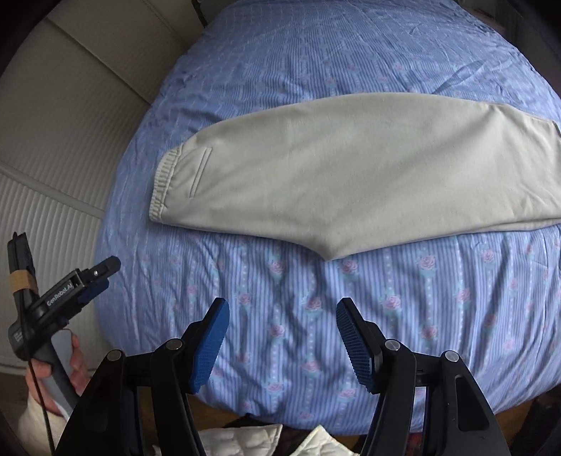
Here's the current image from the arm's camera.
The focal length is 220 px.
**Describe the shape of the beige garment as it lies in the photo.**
It is a long, bent shape with a pointed corner along its lower edge.

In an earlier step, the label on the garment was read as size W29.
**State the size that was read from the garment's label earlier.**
The size read from the label was W29.

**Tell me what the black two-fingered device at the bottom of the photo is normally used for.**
It is normally used for gripping and picking up objects.

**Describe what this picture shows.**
A beige garment lies on a blue patterned sheet, with a black gripper at the bottom and a hand holding another black device at the left.

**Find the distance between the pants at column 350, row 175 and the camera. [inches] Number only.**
11.1

